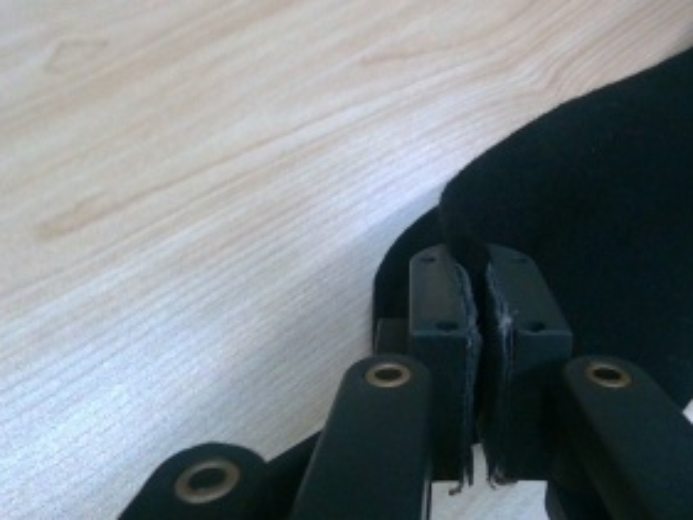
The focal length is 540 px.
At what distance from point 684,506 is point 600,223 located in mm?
125

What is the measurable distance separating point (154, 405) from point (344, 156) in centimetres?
9.3

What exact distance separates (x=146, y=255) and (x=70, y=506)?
0.07 m

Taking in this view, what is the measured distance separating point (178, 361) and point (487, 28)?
0.17m

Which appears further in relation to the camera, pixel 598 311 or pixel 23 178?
pixel 23 178

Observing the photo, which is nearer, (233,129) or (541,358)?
(541,358)

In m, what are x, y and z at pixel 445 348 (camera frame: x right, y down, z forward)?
(0.015, 0.013, 0.079)

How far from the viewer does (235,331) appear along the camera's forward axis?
151mm

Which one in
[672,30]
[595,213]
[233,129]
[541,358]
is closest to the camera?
[541,358]

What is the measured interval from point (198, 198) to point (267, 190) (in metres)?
0.02

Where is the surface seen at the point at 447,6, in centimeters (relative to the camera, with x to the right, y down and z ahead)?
(4.1, -10.2, 21.2)

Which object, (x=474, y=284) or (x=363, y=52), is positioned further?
(x=363, y=52)

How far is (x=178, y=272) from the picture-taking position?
0.16 meters

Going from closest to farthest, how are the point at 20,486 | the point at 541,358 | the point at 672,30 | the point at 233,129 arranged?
the point at 541,358 → the point at 20,486 → the point at 233,129 → the point at 672,30

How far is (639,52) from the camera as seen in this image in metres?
0.21

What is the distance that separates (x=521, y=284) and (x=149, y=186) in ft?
0.41

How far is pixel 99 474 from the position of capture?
0.13 metres

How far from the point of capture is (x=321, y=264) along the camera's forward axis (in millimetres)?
160

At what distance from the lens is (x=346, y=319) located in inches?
6.02

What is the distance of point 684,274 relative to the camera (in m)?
0.15

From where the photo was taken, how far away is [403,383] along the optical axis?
0.235 ft

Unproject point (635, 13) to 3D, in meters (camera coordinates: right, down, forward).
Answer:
(0.124, -0.106, 0.217)

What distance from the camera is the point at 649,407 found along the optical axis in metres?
0.06
